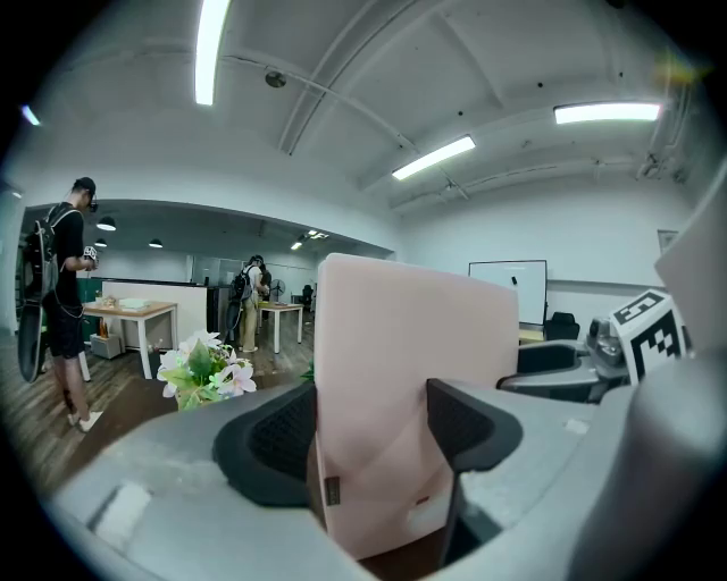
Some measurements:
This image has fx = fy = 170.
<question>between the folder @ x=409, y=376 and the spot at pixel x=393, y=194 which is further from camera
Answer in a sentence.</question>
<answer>Comparing how far the folder @ x=409, y=376 and the spot at pixel x=393, y=194 are from the camera, the farther is the spot at pixel x=393, y=194.</answer>
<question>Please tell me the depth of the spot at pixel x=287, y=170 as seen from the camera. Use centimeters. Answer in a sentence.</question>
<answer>From the look of it, the spot at pixel x=287, y=170 is 227 centimeters from the camera.</answer>
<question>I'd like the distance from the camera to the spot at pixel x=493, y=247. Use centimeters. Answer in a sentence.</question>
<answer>The camera depth at the spot at pixel x=493, y=247 is 231 centimeters.</answer>
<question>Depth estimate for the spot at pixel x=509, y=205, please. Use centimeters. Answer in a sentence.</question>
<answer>From where the picture was taken, the spot at pixel x=509, y=205 is about 206 centimeters away.</answer>
